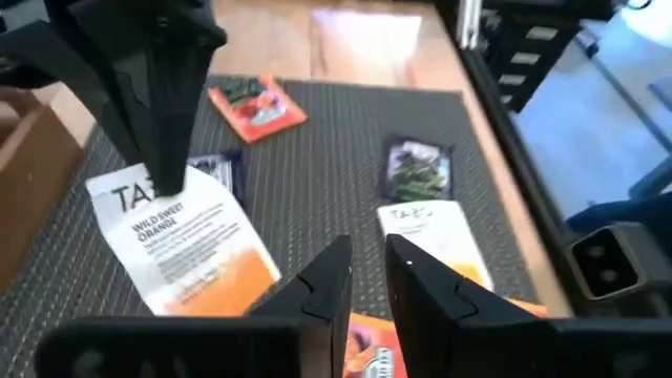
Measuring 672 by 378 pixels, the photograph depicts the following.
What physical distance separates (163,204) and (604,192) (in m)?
1.768

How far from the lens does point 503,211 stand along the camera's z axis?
29.7 centimetres

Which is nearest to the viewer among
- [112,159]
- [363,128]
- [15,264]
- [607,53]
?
[15,264]

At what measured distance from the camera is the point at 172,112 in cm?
15.7

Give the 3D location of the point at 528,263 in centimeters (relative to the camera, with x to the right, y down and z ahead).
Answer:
(15.2, 5.6, 27.1)

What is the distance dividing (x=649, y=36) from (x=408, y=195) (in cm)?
315.1

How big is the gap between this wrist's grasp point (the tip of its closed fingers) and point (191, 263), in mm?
91

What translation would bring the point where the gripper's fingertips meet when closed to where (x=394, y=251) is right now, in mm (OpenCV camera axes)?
(5, -3, -16)

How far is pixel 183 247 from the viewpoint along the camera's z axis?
0.512ft

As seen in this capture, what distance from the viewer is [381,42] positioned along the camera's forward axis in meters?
0.435

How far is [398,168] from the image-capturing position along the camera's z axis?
0.306m

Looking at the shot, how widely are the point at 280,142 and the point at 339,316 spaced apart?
26.3cm

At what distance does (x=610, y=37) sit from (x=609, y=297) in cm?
297.5

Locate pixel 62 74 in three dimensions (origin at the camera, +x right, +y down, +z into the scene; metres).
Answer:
(-0.124, -0.053, 0.150)

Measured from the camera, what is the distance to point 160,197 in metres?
0.161

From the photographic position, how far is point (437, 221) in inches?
10.82

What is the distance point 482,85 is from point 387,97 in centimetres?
12.4

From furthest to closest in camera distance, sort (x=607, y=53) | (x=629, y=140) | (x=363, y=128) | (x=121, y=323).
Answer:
(x=607, y=53) → (x=629, y=140) → (x=363, y=128) → (x=121, y=323)

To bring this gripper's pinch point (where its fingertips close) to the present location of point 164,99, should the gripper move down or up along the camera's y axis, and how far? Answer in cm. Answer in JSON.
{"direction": "up", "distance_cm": 6.2}

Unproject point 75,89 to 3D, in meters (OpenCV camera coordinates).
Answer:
(-0.120, -0.047, 0.153)

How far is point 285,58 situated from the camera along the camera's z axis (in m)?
0.389

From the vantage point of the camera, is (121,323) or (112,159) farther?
(112,159)

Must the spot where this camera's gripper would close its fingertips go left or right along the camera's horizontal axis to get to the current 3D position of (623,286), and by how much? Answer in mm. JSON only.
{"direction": "right", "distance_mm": 178}

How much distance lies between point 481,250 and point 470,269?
0.085ft

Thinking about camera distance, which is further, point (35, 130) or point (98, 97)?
point (35, 130)

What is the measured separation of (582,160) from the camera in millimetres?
1550
